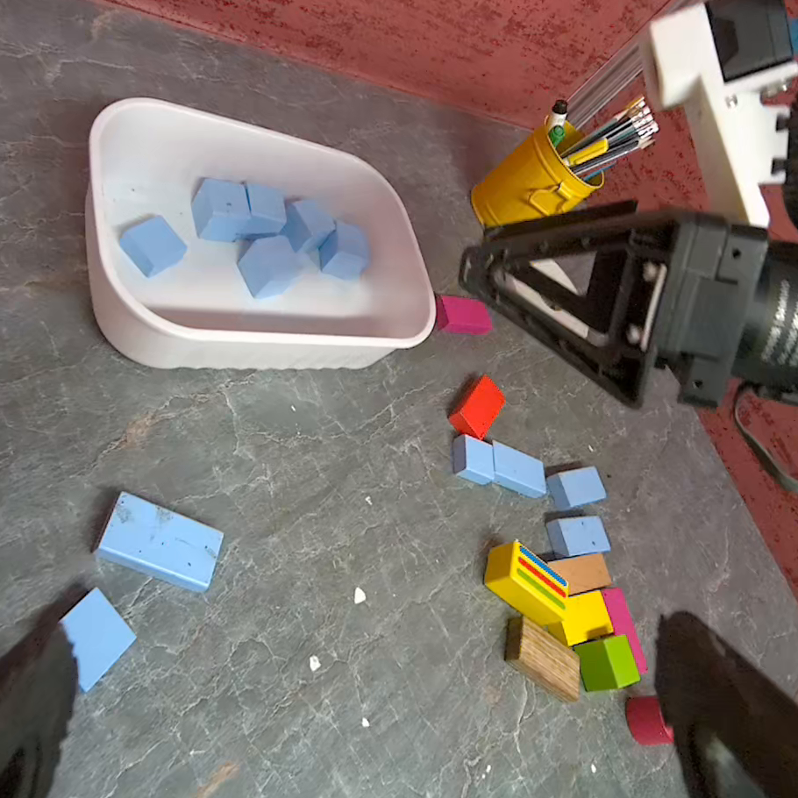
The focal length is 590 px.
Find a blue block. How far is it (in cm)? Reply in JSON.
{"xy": [171, 547], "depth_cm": 31.1}
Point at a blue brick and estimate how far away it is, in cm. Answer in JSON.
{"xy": [153, 244], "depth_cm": 38.7}
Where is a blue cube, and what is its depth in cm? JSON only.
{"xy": [224, 200], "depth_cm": 42.2}
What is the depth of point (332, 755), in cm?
32.2
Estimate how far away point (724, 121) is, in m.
0.225
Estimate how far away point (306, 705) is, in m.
0.327
